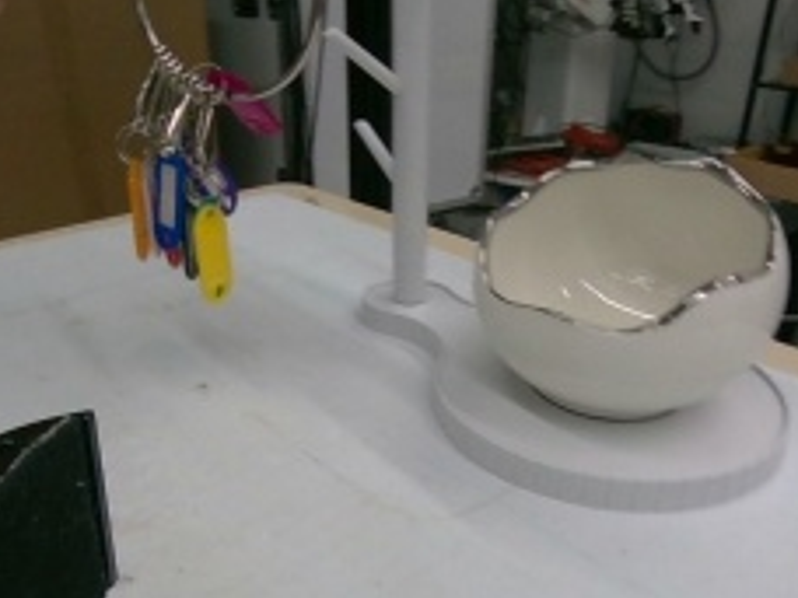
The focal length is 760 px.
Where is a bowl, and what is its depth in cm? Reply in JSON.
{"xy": [631, 288], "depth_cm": 38.5}
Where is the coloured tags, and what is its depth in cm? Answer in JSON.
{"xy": [180, 201], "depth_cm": 35.5}
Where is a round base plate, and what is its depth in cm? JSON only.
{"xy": [624, 449], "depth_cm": 32.5}
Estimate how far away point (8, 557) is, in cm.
7.2
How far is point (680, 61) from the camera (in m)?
3.330
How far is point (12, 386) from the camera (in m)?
0.413
